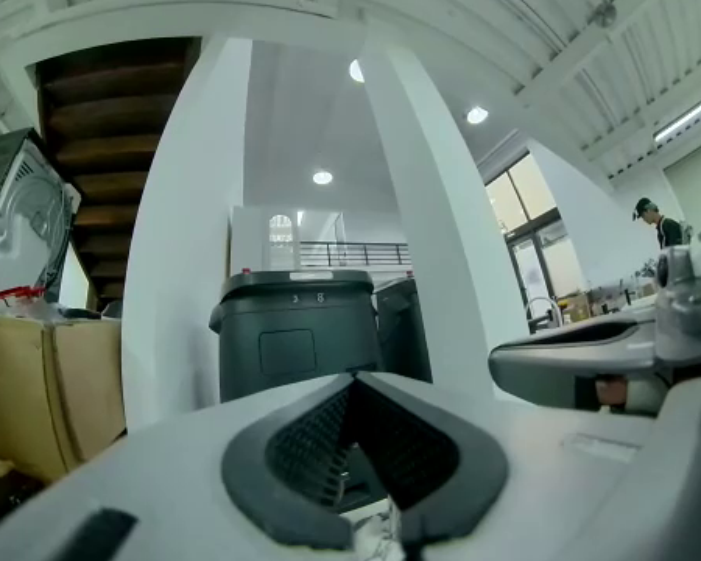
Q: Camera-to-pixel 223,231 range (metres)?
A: 1.45 m.
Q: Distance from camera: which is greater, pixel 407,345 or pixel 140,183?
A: Pixel 140,183.
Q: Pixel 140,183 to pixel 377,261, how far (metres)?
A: 5.20 m.
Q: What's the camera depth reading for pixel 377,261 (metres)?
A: 5.97 m.
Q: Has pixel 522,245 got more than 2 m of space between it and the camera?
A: Yes.
